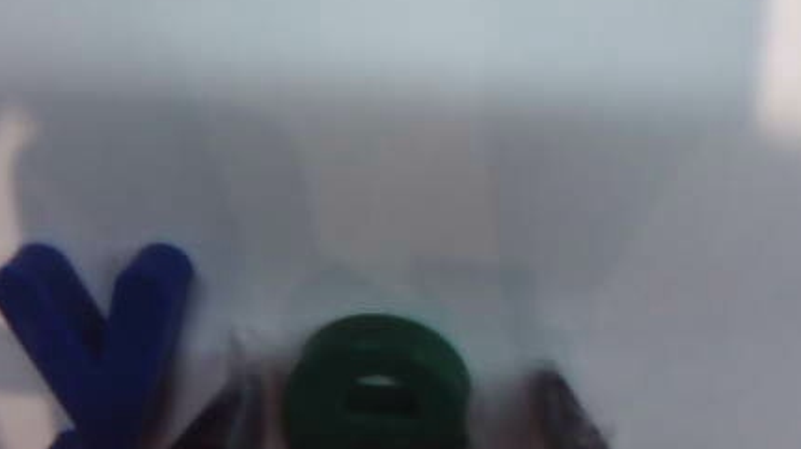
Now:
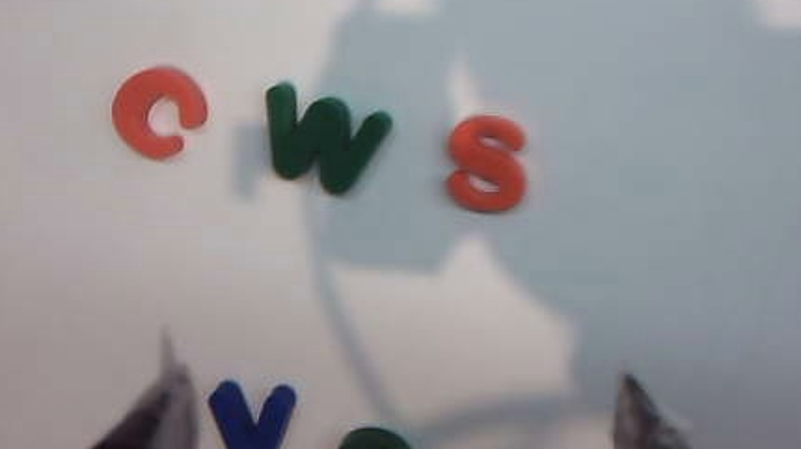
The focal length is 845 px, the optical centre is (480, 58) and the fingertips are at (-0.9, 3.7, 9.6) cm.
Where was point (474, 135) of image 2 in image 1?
out of view
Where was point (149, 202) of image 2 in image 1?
out of view
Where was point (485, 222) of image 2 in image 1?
out of view
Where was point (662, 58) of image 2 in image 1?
out of view
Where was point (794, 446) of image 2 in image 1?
out of view
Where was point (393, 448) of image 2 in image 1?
[422, 355]
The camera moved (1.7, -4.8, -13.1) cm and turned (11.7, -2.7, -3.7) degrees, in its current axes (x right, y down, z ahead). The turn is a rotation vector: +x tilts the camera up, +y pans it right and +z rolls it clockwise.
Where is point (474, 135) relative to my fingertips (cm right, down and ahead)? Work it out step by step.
Match in image 1: out of view, so can't triangulate
Depth ≈ 21.1 cm
Right of the camera = (x − centre x) × depth / focal length = (474 − 480) × 21.1 / 845 = -0.1 cm
Down from the camera = (y − centre y) × depth / focal length = (135 − 58) × 21.1 / 845 = 1.9 cm
From the fingertips = (right, down, depth) − fingertips = (-0.1, 1.9, 21.1) − (-0.9, 3.7, 9.6) = (0.8, -1.8, 11.5) cm
Would closing now pinch that exact spot? no
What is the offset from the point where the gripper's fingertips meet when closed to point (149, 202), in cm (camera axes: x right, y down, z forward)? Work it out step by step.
Match in image 1: out of view, so can't triangulate
Depth ≈ 23.1 cm
Right of the camera = (x − centre x) × depth / focal length = (149 − 480) × 23.1 / 845 = -9.0 cm
Down from the camera = (y − centre y) × depth / focal length = (202 − 58) × 23.1 / 845 = 3.9 cm
From the fingertips = (right, down, depth) − fingertips = (-9.0, 3.9, 23.1) − (-0.9, 3.7, 9.6) = (-8.1, 0.2, 13.5) cm
Would closing now pinch that exact spot? no
